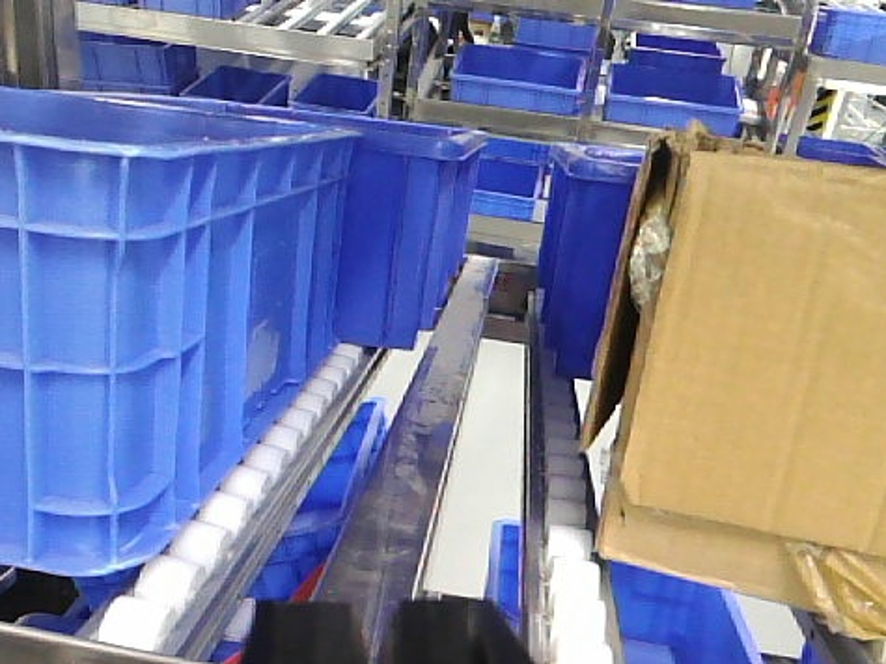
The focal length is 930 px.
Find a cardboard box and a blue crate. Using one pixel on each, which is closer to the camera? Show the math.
Cardboard box: at (793, 357), depth ≈ 40.2 cm
Blue crate: at (40, 301), depth ≈ 33.3 cm
Depths: 33.3 < 40.2
Answer: blue crate
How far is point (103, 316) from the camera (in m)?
0.34
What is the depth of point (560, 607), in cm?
42.2
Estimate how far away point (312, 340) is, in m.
0.66
